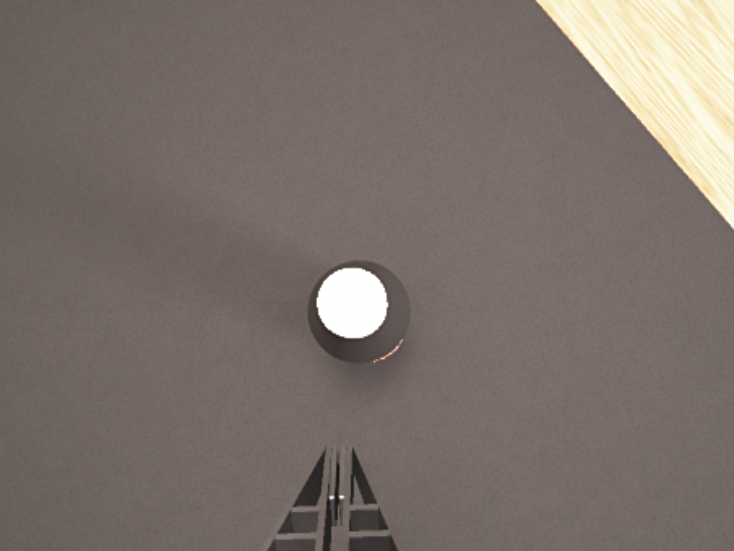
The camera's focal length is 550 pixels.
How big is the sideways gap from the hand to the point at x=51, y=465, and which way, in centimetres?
left 21.8
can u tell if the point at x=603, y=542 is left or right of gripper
right
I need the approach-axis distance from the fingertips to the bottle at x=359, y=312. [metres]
0.096
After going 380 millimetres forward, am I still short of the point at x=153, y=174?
No.
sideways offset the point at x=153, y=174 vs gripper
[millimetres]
left 149
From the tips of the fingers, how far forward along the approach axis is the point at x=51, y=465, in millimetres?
187
